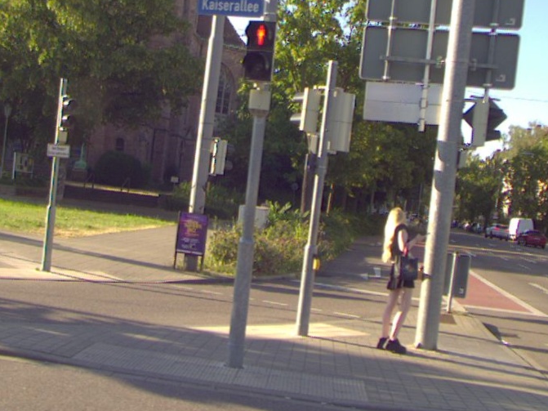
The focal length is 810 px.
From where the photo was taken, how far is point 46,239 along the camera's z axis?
20171 millimetres

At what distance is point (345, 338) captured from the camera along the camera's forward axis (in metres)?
10.9

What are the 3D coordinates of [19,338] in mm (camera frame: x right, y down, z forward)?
(-2489, 1252, 7603)

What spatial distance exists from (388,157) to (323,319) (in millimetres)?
45730

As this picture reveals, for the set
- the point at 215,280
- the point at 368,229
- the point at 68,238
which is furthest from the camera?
the point at 368,229

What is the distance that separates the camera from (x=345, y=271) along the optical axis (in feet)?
81.8

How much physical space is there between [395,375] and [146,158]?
59.9 metres

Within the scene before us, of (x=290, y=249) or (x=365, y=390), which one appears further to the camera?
(x=290, y=249)

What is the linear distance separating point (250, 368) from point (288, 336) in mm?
2656

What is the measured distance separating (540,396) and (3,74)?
3925 cm

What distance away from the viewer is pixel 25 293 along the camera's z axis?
1189cm

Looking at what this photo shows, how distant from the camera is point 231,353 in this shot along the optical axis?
7767mm

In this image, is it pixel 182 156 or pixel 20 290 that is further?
pixel 182 156

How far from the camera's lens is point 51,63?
38.7 meters

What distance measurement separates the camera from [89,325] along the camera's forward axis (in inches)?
377

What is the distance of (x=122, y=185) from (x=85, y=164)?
335 cm

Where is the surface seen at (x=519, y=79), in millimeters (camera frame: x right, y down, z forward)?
(3160, -1577, 10994)

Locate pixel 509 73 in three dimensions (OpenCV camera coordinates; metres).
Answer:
(3.02, -1.66, 10.99)

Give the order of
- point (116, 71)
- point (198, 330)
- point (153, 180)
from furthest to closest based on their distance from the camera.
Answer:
point (153, 180)
point (116, 71)
point (198, 330)

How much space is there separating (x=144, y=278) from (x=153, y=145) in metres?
52.9

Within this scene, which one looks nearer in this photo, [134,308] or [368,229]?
[134,308]

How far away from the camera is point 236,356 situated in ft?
25.4

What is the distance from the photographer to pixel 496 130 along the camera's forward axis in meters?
10.9
